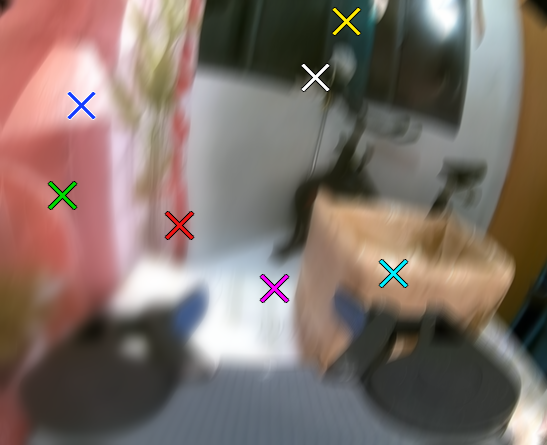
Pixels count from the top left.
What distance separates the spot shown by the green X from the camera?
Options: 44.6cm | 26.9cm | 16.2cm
26.9cm
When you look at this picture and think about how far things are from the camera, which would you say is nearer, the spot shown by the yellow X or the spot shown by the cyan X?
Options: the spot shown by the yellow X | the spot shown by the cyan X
the spot shown by the cyan X
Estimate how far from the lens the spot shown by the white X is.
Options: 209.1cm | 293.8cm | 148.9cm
148.9cm
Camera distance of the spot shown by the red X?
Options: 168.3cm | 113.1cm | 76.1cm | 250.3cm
76.1cm
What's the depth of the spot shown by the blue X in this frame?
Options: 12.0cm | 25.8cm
25.8cm
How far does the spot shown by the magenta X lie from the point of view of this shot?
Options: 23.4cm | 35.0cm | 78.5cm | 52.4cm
52.4cm
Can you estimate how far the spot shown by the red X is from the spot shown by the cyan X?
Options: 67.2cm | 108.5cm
67.2cm
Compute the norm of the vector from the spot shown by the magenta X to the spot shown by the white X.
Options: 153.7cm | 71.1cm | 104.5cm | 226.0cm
153.7cm
